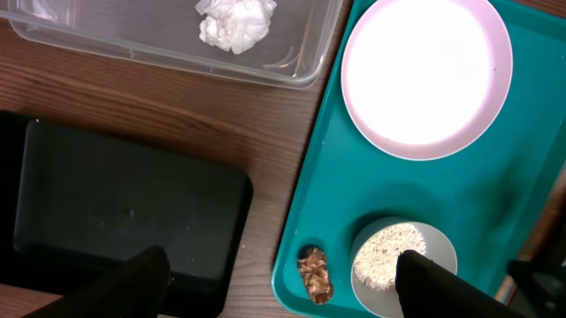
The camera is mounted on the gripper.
Question: If a perception system reported the white tissue's side relative to the gripper in the camera view without error, which side would it report, right or left?
Answer: Left.

Question: Would a sideways shift to the camera's right take the gripper away from or toward the white tissue?
Answer: Away from.

